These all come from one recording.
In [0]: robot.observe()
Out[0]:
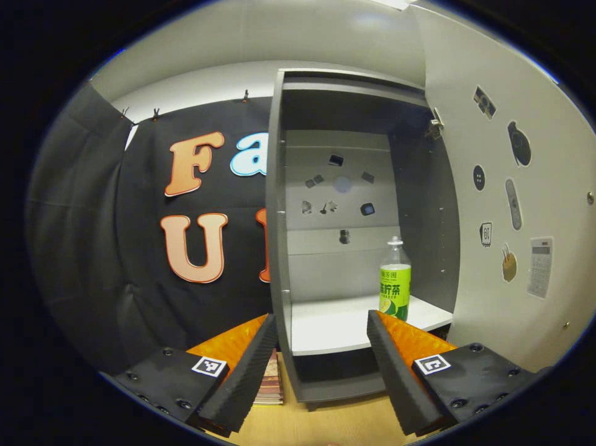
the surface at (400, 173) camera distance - 22.0 inches
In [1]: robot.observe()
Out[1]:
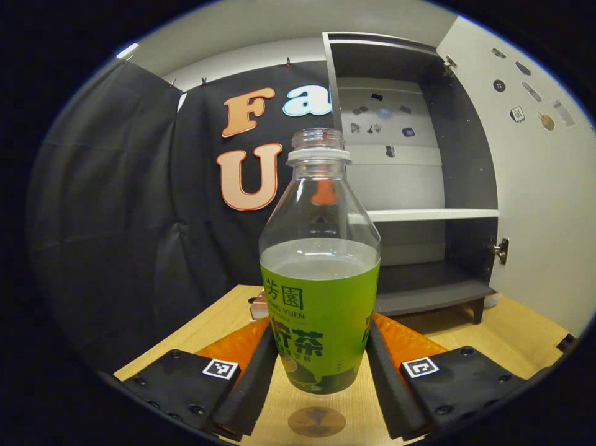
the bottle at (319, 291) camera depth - 3.1 inches
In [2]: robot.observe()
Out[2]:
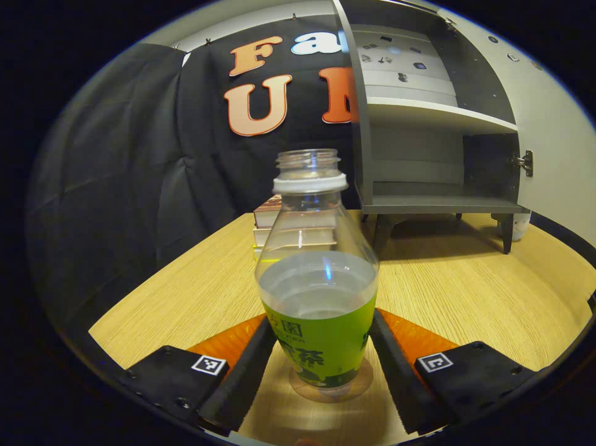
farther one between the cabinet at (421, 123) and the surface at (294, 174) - the cabinet at (421, 123)
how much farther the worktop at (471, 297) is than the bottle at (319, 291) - 4.5 inches
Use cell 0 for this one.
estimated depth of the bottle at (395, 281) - 12.3 inches
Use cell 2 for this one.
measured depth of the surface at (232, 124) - 29.0 inches
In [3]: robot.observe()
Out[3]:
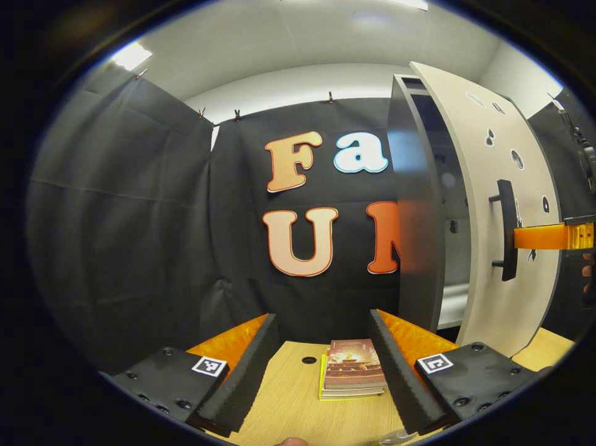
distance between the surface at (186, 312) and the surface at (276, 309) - 16.2 inches
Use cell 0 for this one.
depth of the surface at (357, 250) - 22.2 inches
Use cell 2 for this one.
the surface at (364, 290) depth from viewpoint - 3.4 inches
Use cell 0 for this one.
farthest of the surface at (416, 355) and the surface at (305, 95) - the surface at (305, 95)
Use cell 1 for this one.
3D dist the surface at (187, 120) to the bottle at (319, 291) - 48.8 inches
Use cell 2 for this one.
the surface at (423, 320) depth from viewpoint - 7.6 inches
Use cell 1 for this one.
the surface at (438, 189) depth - 20.9 inches
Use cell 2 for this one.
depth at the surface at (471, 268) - 10.4 inches
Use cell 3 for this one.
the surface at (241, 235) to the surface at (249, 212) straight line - 4.8 inches
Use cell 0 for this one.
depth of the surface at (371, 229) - 22.5 inches
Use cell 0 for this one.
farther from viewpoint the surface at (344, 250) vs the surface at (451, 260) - the surface at (344, 250)
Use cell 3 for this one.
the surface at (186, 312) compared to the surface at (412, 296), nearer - the surface at (412, 296)
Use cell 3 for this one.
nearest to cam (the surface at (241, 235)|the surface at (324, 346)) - the surface at (324, 346)
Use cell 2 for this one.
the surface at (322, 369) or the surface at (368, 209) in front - the surface at (322, 369)
